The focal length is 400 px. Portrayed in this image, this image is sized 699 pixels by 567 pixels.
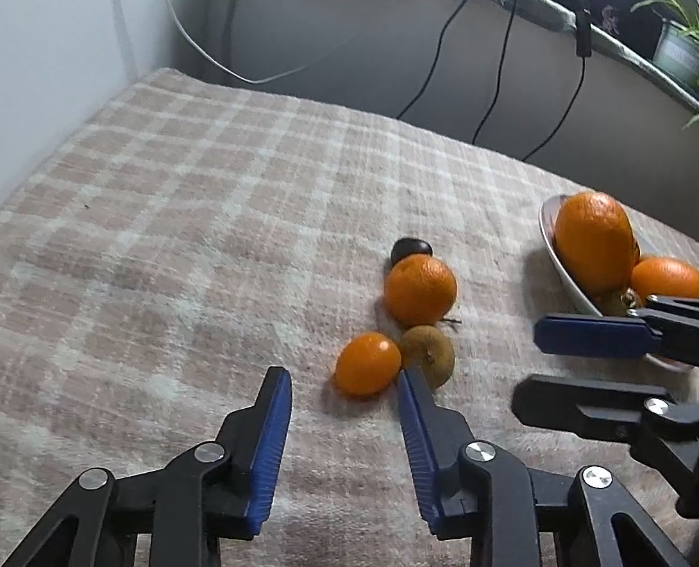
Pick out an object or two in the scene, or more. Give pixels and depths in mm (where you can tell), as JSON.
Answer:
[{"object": "mandarin", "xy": [421, 289], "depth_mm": 185}, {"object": "dark fruit", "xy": [412, 250]}, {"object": "brown-green fruit", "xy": [429, 355], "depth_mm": 165}, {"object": "checked cloth", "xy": [147, 236], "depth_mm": 192}, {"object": "white bowl", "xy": [583, 302], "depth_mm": 203}]

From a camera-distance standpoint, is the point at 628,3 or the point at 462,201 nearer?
the point at 462,201

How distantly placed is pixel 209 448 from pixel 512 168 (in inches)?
15.62

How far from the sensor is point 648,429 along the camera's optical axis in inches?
3.31

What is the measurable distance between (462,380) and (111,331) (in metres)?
0.165

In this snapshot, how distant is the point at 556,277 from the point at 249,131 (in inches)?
10.40

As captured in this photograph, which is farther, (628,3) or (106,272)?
(628,3)

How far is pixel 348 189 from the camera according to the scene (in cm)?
27.0

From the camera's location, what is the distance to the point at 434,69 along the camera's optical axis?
45.4 cm

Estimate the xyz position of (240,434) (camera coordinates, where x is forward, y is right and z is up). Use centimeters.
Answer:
(8.5, -2.5, -3.5)

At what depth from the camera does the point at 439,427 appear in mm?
89

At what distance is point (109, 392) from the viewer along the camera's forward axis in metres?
0.132

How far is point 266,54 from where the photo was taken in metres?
0.461

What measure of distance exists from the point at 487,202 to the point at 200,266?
232 millimetres

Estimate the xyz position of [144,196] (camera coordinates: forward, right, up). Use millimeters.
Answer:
(214, -125, 53)

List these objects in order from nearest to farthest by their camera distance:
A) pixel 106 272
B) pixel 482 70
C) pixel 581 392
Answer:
pixel 581 392, pixel 106 272, pixel 482 70

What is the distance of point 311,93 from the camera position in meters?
0.495

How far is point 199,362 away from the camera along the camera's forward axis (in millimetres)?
155
